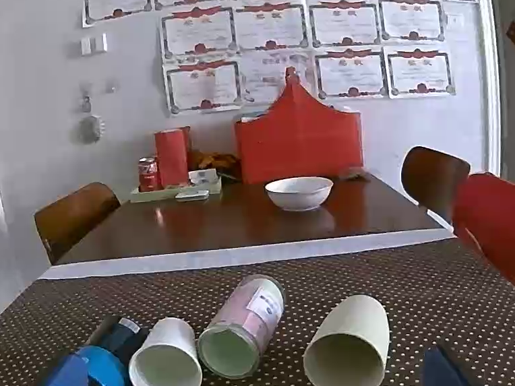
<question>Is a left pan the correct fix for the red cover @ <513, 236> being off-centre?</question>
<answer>no</answer>
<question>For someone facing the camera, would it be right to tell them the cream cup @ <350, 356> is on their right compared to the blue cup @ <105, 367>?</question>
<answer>no</answer>
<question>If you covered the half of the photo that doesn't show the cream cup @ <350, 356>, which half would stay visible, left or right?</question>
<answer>right</answer>
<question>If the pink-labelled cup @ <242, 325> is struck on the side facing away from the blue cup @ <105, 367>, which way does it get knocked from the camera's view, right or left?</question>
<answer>left</answer>
